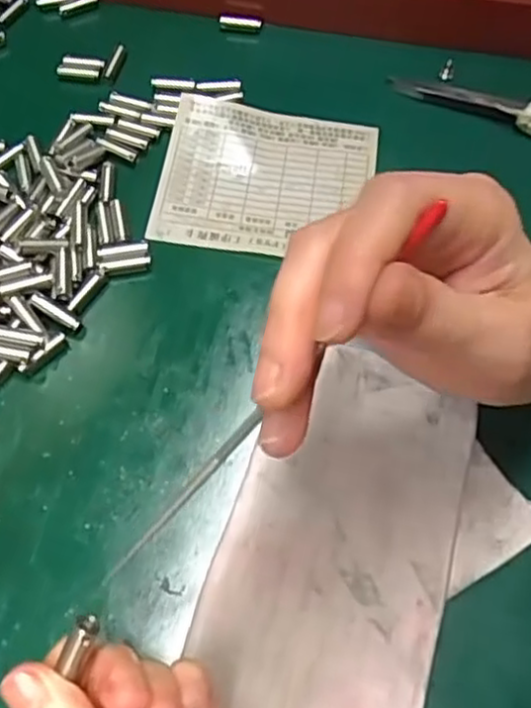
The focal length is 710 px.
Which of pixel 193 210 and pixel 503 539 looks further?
pixel 193 210

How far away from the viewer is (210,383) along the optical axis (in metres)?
0.320

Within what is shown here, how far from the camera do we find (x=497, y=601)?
0.952 feet

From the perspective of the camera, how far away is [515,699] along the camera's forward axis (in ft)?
0.917

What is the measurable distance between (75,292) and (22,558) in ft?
0.380

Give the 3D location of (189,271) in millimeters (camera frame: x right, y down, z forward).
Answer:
(-37, -41, 341)

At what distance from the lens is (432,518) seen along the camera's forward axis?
0.983 ft

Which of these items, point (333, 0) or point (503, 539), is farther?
point (333, 0)

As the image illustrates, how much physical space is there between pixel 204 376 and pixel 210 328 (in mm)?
24

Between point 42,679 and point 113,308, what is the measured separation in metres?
0.164

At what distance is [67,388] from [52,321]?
0.104ft

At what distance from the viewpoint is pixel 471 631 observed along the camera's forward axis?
0.938ft

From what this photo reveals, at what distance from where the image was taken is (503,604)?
290 millimetres

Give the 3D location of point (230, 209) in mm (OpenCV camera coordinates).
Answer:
(-18, -74, 354)

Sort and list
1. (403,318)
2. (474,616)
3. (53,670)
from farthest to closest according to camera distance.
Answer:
1. (474,616)
2. (53,670)
3. (403,318)

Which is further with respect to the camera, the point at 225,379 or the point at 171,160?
the point at 171,160

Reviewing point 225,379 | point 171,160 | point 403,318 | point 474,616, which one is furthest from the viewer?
point 171,160

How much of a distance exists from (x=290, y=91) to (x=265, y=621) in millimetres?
309

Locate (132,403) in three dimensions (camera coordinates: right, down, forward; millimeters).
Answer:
(-59, 21, 316)

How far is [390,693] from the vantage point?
0.274m

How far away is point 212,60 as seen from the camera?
1.389 ft

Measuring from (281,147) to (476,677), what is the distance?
0.819ft

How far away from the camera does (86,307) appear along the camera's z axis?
32.9 centimetres
